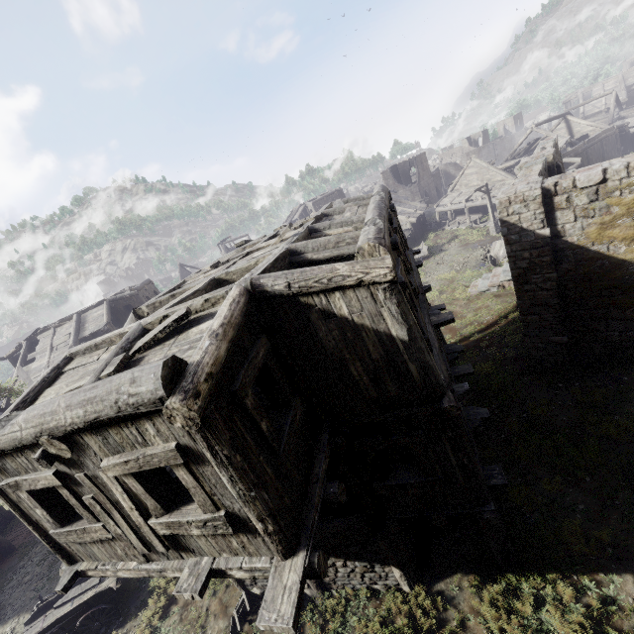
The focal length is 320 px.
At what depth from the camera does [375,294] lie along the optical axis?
490 cm

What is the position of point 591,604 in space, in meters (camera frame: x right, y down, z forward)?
(5.25, 5.49, 6.05)

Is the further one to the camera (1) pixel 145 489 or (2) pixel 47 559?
(2) pixel 47 559

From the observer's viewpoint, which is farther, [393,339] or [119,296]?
[119,296]

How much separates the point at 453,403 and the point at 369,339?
176 centimetres

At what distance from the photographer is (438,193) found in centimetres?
6153

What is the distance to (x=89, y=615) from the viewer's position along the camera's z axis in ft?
33.0

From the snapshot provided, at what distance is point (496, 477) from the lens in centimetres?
667

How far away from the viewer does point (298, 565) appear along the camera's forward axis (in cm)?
401

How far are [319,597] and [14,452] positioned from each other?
25.7 ft

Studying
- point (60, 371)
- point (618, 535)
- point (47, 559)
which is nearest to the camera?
point (60, 371)

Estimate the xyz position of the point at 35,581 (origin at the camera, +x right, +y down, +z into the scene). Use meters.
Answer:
(-12.58, 11.83, 14.15)

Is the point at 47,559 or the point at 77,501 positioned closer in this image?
the point at 77,501

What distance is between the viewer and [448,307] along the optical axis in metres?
22.5

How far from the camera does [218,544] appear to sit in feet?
14.7

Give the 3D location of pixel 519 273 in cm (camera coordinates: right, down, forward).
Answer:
(744, -158, 1164)

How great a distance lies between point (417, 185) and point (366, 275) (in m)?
55.8

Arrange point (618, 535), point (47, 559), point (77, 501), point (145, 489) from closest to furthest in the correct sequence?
point (145, 489), point (77, 501), point (618, 535), point (47, 559)

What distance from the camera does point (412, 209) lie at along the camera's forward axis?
39.4 m

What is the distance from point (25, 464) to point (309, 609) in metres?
7.61

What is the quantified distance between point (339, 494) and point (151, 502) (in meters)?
2.68

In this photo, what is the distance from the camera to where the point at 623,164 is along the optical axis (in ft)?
29.1

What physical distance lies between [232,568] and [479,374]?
13694mm
